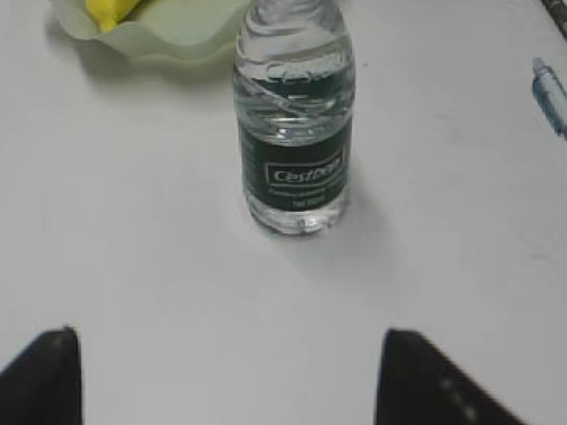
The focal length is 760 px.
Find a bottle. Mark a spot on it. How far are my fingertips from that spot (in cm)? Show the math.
Where the fingertips would meet: pixel (227, 403), depth ≈ 12.0 cm
Bottle: pixel (293, 75), depth ≈ 33.1 cm
Forward = object depth − fingertip depth = 33.1 − 12.0 = 21.1 cm
Right of the fingertips ≈ 3.4 cm
Down from the fingertips ≈ -7.9 cm
Total distance = √(forward² + right² + down²) = √(21.1² + 3.4² + (-7.9)²) = 22.8 cm
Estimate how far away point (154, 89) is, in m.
0.51
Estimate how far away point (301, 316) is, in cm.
38.7
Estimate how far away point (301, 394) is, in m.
0.36
